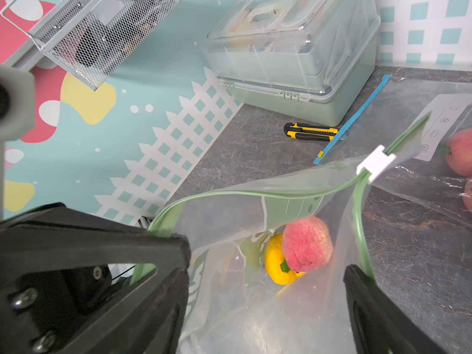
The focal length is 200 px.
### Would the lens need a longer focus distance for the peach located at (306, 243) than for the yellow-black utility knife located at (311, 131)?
no

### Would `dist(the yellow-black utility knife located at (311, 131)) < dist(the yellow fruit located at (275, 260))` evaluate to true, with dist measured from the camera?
no

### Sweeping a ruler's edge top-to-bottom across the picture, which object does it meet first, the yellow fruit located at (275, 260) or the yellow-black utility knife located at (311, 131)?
the yellow-black utility knife

